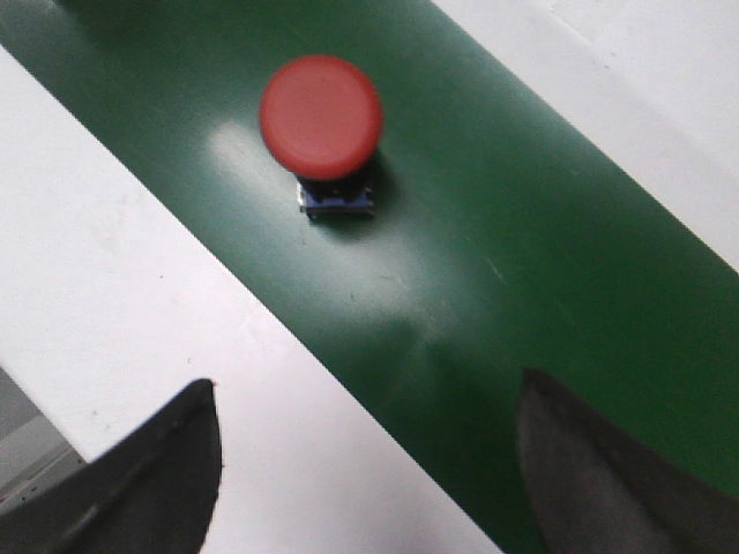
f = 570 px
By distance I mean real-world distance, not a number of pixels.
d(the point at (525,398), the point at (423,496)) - 20.8 cm.
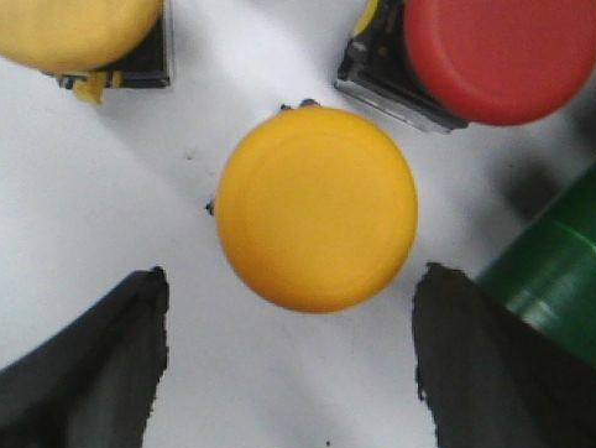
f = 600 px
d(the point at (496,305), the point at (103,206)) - 12.0 cm.
